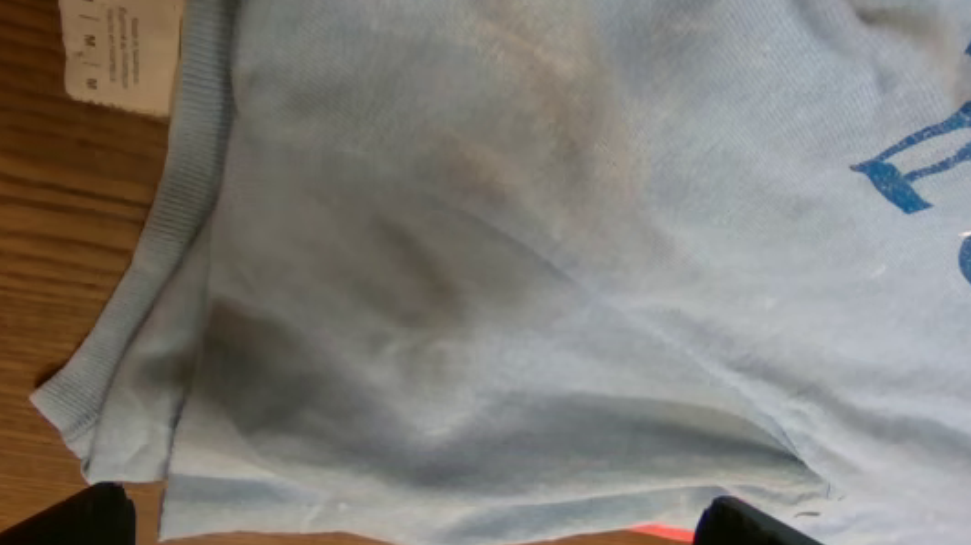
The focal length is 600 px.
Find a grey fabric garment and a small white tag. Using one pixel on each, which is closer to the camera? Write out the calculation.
Grey fabric garment: pixel (573, 293), depth ~ 17.1 cm
Small white tag: pixel (117, 11), depth ~ 12.1 cm
Depths: 12.1 < 17.1
Closer to the camera: small white tag
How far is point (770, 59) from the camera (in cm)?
13.6
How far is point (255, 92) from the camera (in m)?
0.13
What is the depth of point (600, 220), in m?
0.16
